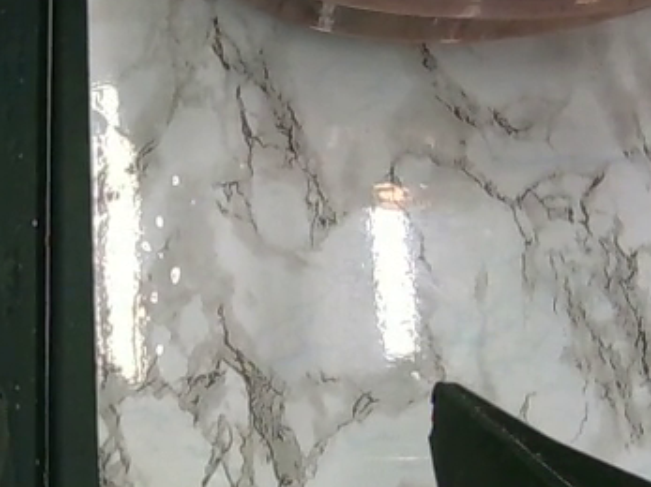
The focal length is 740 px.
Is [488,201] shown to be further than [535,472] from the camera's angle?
Yes

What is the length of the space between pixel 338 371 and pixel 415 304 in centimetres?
4.8

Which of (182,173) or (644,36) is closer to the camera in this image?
(182,173)

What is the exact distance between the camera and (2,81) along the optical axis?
37.2 centimetres

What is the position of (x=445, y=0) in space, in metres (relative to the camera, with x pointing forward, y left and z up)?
(0.281, -0.043, 0.088)

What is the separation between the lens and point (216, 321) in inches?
13.47

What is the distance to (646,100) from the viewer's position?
0.38 m

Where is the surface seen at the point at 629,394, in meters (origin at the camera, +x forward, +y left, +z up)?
(0.340, -0.135, -0.068)

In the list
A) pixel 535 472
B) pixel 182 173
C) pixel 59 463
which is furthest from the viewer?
pixel 182 173

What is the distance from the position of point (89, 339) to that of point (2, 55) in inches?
6.25

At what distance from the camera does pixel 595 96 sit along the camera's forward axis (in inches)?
14.89

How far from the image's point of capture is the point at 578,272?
35.4 cm

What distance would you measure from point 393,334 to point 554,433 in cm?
8.3

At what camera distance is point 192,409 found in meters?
0.33

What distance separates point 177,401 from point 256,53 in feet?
0.59

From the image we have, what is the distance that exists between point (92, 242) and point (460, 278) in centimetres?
17.7

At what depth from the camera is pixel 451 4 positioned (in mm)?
281

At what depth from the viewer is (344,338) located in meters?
0.34

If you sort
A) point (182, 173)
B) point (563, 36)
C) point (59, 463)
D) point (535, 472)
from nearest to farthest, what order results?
point (535, 472), point (59, 463), point (182, 173), point (563, 36)

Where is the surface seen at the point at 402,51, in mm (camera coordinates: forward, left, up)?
(381, -37, 95)

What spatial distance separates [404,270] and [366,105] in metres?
0.09

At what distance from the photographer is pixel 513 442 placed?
4.26 inches

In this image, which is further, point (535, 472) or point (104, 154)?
point (104, 154)
